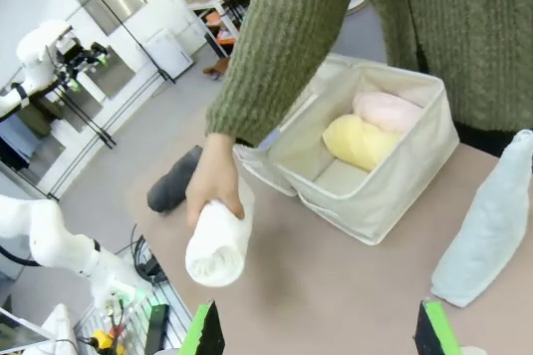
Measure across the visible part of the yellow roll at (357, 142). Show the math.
Physical span ≈ 8.8 cm
Edge pixels: (349, 162), (367, 122)
Span in the image = √((367 - 349)² + (162 - 122)²) = 44 px
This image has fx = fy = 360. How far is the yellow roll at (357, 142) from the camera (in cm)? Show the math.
Depth = focal length × physical span / span in the image = 360 × 8.8 / 44 = 72.0 cm
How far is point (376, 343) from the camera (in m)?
0.520
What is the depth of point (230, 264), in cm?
51.6
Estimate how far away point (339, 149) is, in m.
0.714
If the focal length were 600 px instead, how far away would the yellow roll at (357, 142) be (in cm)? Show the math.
Depth = focal length × physical span / span in the image = 600 × 8.8 / 44 = 120.0 cm
